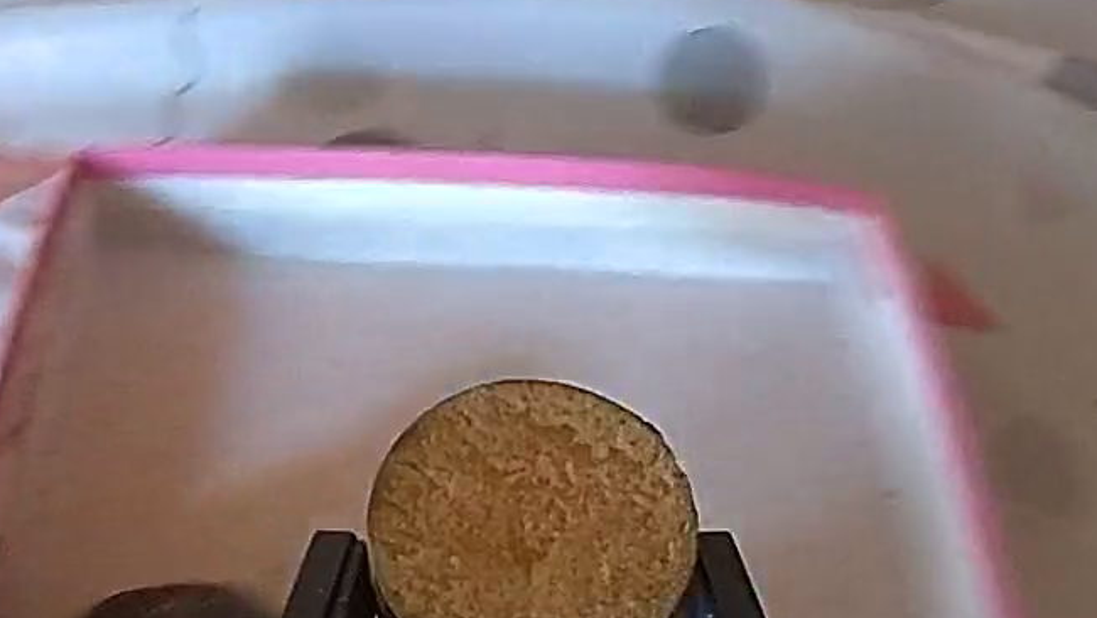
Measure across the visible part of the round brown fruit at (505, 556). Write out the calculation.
Real span ≈ 3.5 cm
Opposite edges: (376, 589), (696, 510)
Span in pixels = √((696 − 376)² + (589 − 510)²) = 330 px
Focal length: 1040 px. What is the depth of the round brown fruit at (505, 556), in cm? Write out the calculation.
Depth = focal length × real span / span in pixels = 1040 × 3.5 / 330 = 11.0 cm
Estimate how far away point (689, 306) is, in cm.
24.1
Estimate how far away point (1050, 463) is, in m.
0.234
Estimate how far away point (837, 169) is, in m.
0.285
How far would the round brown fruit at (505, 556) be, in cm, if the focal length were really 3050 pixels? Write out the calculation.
Depth = focal length × real span / span in pixels = 3050 × 3.5 / 330 = 32.3 cm
